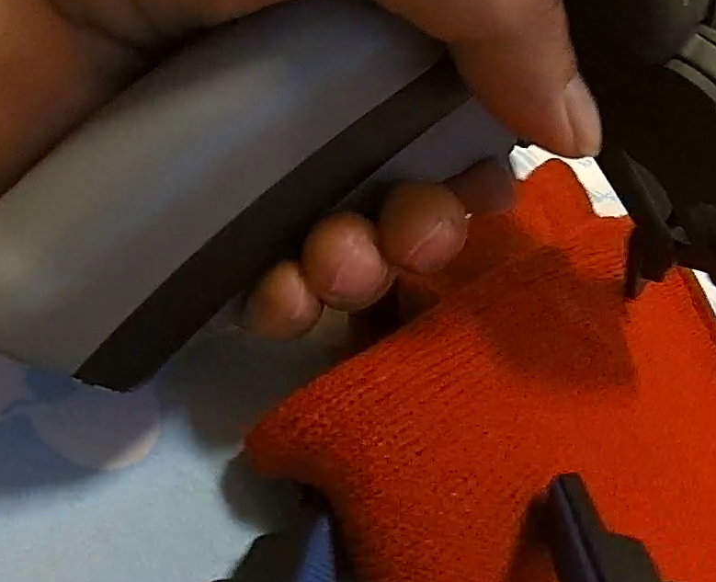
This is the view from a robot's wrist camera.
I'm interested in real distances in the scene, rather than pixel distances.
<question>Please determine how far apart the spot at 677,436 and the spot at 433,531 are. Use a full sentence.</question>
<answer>The distance from the spot at 677,436 to the spot at 433,531 is 4.8 in.</answer>
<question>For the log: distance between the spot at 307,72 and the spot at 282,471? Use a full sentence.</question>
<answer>The spot at 282,471 lies at a distance from the spot at 307,72 of about 2.7 in.</answer>
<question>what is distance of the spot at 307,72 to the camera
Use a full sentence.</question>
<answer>By my estimate, the spot at 307,72 is 3.0 in from the camera.</answer>
